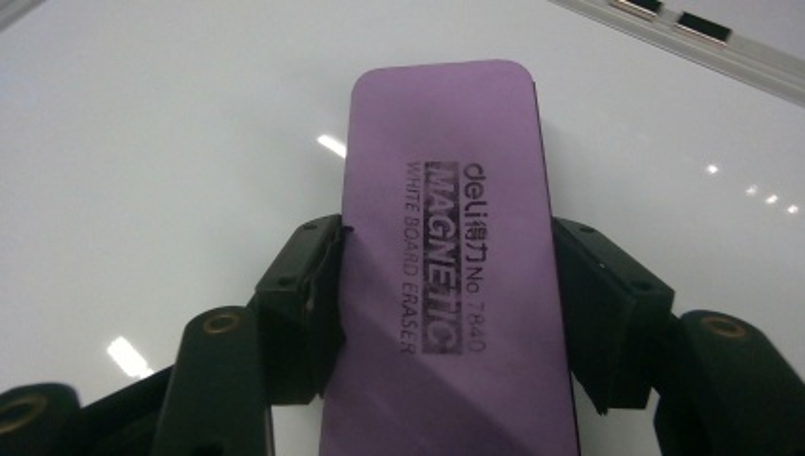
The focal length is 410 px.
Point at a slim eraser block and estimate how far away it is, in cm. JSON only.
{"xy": [449, 384], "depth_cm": 7.6}
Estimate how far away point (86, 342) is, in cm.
12.1
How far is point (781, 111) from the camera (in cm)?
13.7
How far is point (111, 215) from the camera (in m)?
0.137
